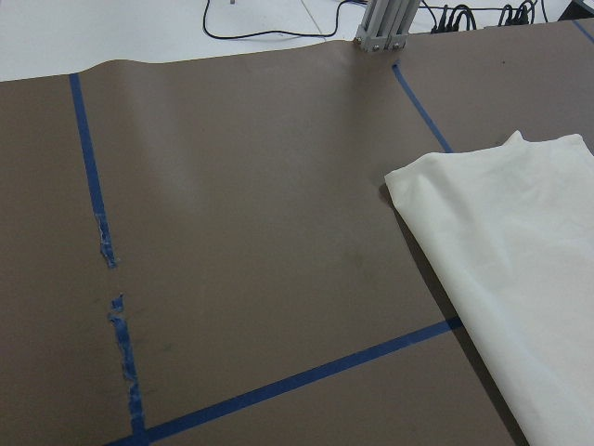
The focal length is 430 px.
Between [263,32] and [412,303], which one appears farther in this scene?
[263,32]

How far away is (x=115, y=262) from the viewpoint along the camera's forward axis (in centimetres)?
38.4

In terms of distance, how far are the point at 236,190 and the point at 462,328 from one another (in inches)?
10.14

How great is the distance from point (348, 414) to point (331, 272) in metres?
0.125

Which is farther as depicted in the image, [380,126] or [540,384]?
[380,126]

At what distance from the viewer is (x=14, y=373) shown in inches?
12.78

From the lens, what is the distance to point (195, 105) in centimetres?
49.8

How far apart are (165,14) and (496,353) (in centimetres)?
72.0

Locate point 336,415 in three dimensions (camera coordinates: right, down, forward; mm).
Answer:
(31, 152, 345)

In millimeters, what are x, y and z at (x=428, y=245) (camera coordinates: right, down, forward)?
(134, 21, 442)

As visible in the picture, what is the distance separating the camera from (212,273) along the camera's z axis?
392mm

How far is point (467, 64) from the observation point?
624 millimetres

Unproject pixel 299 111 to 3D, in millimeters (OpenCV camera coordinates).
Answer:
(2, -138, 519)

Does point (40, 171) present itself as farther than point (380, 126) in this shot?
No

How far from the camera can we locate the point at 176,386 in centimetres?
33.9

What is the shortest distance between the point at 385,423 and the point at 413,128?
34.3 cm

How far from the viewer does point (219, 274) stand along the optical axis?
39.3 centimetres

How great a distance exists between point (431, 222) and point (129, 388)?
12.82 inches

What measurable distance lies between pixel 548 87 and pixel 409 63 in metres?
0.212

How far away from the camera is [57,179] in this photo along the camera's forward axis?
0.418 metres

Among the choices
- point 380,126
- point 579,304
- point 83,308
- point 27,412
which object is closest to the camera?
point 27,412

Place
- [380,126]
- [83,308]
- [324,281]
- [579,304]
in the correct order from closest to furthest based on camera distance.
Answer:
[83,308], [324,281], [579,304], [380,126]

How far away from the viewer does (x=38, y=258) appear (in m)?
0.374
